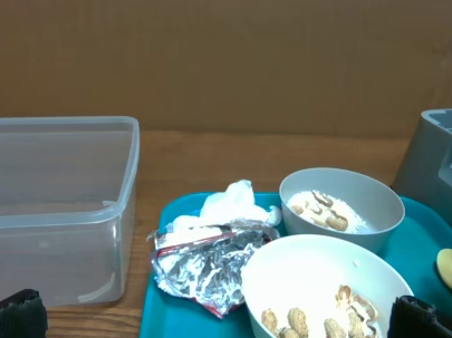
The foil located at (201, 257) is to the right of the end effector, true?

no

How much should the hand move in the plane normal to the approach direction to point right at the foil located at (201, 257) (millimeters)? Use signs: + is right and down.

-14, 120

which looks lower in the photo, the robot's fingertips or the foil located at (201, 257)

the robot's fingertips

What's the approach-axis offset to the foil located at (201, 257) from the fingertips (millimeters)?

177

